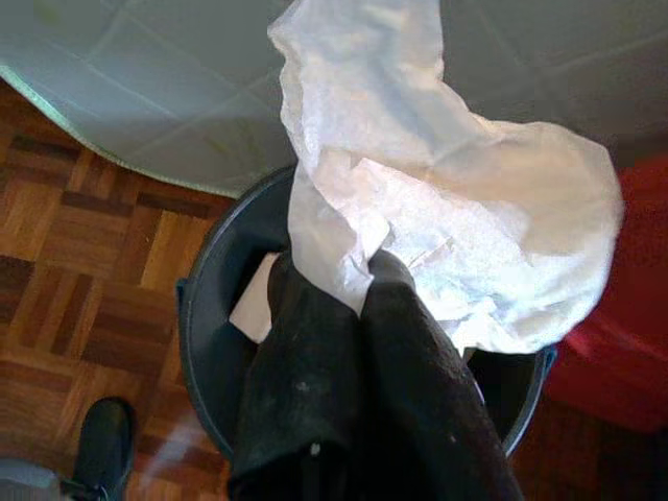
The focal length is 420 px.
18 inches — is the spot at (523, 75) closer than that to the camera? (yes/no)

Yes

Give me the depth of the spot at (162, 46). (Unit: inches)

12.6 inches

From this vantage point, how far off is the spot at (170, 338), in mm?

603 millimeters

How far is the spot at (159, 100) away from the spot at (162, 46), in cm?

8.9 centimeters

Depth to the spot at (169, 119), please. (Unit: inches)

17.1 inches

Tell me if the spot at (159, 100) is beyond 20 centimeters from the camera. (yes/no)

Yes

